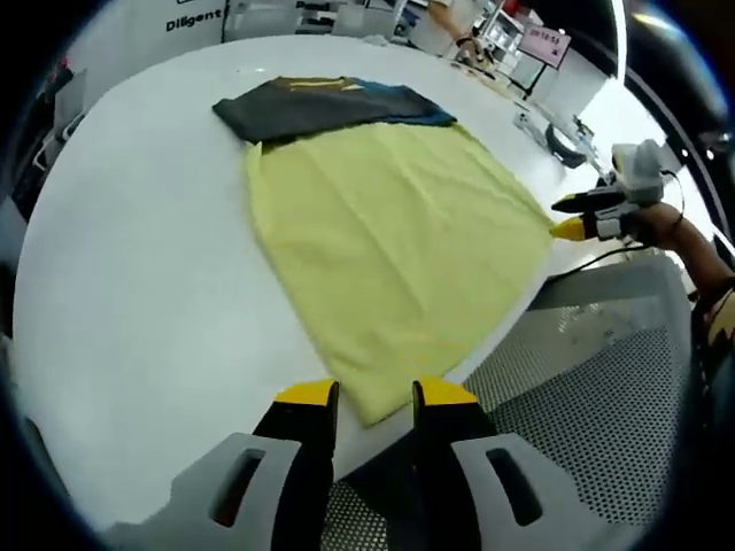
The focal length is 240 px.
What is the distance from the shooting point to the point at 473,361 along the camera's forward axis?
157mm

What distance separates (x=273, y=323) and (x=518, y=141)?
0.617 meters

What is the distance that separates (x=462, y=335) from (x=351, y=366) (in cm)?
8.2

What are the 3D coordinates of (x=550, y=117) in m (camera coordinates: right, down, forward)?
(2.140, -1.905, 1.897)

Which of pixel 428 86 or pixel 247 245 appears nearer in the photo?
pixel 247 245

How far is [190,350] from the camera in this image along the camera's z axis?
10.9cm

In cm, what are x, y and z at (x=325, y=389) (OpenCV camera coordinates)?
(-2.1, 4.9, 9.5)

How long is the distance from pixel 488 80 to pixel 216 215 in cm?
153.8

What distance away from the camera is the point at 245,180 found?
0.569 ft

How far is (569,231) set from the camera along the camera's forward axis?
0.564 ft

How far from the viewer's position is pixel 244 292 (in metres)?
0.136

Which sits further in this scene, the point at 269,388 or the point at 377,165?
the point at 377,165

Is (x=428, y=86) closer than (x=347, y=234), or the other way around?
(x=347, y=234)

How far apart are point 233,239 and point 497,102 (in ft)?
3.164

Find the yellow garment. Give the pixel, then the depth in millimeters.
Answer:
[389,251], 176 millimeters

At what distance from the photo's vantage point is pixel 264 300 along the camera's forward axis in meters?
0.138

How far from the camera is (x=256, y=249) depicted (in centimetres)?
15.1

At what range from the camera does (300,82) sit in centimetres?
28.3
